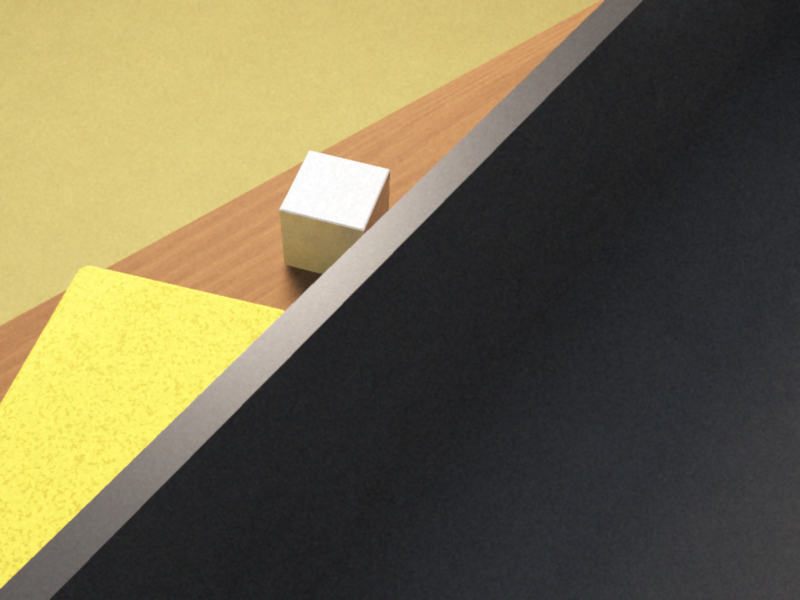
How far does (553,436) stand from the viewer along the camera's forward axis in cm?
32.5

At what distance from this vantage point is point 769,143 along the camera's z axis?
0.407 m

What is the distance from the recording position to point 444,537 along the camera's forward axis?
0.997ft

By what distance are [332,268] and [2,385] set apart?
0.554 feet

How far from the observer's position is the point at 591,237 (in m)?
0.351

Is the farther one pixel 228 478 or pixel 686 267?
pixel 686 267

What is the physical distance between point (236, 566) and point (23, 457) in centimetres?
7.6

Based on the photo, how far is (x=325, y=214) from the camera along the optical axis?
34.4 cm

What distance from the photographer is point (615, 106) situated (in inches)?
11.67

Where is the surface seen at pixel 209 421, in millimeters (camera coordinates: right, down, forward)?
(-34, 22, 190)

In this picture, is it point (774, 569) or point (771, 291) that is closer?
point (774, 569)

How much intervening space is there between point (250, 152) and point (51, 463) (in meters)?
1.003

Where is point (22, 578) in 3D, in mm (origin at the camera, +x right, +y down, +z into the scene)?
(-61, 45, 172)

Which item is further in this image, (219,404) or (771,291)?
(771,291)

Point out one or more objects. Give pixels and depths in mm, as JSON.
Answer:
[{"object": "cube", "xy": [330, 209], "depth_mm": 345}]

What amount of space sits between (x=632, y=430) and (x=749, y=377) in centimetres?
4.5

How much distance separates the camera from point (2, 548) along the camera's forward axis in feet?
0.847

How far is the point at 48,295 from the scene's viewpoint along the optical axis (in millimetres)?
1112
